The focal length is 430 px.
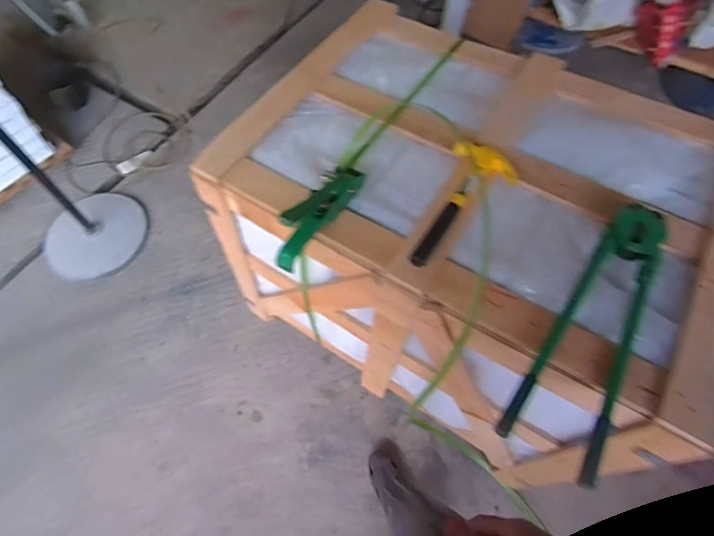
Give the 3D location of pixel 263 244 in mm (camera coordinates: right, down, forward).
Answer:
(-243, -59, 1107)

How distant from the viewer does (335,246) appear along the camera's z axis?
83.0cm

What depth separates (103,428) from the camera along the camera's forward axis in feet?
4.703

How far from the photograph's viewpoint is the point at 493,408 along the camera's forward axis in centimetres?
102.1

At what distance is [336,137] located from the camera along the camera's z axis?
997 millimetres

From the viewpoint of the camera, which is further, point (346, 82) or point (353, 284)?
point (346, 82)

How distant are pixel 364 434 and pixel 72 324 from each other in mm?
1184

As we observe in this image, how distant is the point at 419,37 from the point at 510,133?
1.440 ft

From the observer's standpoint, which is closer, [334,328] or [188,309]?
[334,328]

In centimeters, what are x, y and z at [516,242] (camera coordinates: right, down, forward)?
(30.4, -4.9, 85.9)

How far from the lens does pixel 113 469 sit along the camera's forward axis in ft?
4.544

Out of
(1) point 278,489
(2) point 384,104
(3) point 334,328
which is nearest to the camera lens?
(2) point 384,104

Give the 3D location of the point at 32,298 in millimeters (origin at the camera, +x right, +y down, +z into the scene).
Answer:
(-1315, 122, 1669)

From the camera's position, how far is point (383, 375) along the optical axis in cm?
126.7

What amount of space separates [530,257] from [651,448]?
1.216 feet

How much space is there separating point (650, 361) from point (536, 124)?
619 millimetres

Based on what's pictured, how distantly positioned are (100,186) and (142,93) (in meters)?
0.602

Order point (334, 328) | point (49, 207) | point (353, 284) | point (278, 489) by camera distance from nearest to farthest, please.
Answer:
point (353, 284) < point (334, 328) < point (278, 489) < point (49, 207)

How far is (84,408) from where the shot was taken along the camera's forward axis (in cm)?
147.3

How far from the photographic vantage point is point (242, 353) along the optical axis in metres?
1.590

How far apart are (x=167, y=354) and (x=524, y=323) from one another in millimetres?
1302

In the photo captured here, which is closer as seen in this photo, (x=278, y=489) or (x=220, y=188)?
(x=220, y=188)

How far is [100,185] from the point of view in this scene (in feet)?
6.521
